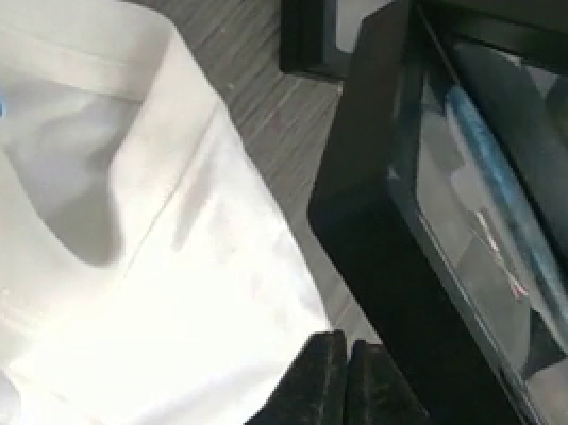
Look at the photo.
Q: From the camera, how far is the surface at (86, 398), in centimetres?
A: 27.4cm
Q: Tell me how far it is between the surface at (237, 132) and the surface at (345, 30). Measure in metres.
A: 0.067m
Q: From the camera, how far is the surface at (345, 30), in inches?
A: 14.1in
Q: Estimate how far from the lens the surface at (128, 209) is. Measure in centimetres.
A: 27.7cm
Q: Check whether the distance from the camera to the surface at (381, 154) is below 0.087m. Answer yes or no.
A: no
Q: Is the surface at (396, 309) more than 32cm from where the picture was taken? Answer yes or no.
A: no
